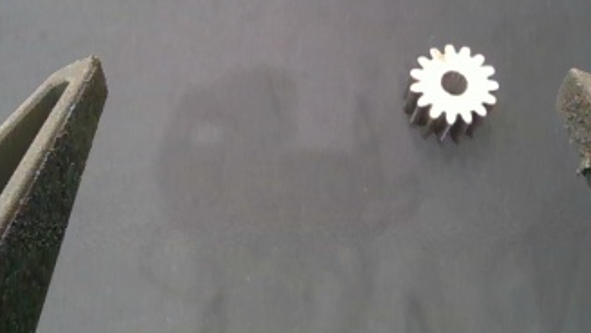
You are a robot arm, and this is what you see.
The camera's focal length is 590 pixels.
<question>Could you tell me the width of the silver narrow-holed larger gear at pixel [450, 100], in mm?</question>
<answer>About 47 millimeters.</answer>
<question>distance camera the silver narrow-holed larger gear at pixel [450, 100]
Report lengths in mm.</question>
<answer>I'd estimate 335 millimeters.</answer>
